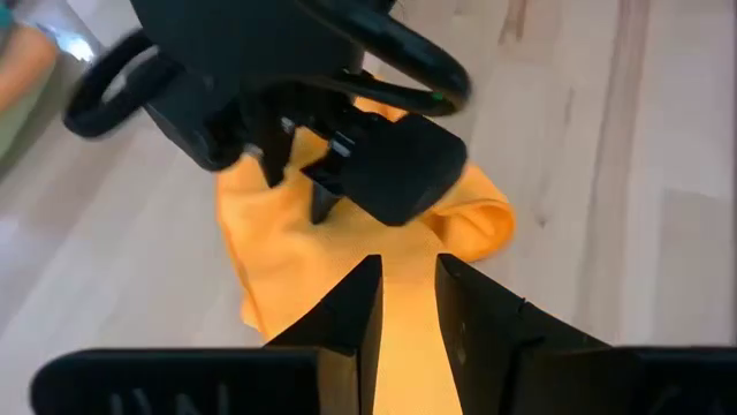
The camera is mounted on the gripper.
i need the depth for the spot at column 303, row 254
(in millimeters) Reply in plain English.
Maybe 256mm.

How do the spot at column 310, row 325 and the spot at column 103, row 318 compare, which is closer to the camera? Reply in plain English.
the spot at column 310, row 325

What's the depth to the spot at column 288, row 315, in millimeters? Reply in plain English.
It's roughly 246mm from the lens.

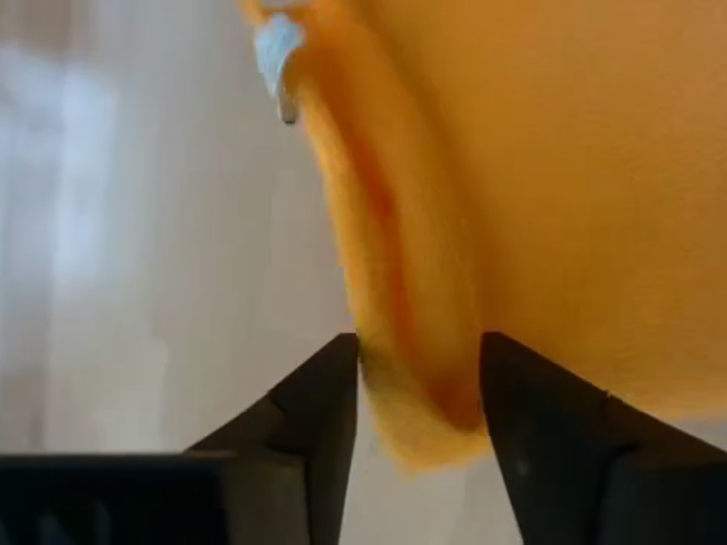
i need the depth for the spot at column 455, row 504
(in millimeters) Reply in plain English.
Maybe 155mm.

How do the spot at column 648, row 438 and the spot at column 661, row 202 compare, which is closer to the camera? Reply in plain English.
the spot at column 648, row 438

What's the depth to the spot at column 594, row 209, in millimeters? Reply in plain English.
It's roughly 123mm from the lens.

